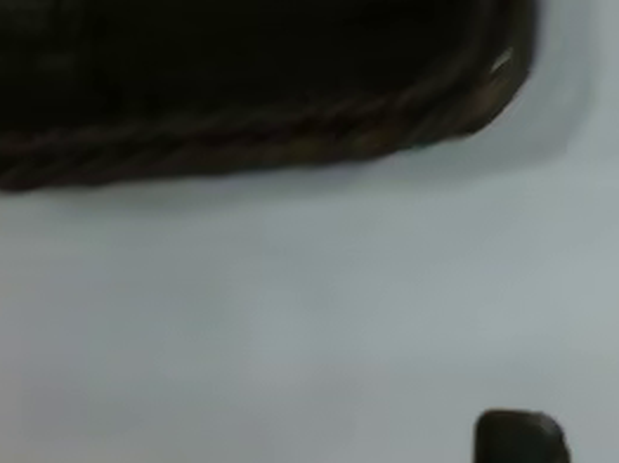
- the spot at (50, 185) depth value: 0.404 m
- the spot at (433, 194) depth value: 0.459 m
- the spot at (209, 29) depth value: 0.478 m
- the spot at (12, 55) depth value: 0.464 m
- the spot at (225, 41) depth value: 0.476 m
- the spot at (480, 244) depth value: 0.455 m
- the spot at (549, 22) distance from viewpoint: 0.451 m
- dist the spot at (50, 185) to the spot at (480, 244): 0.137 m
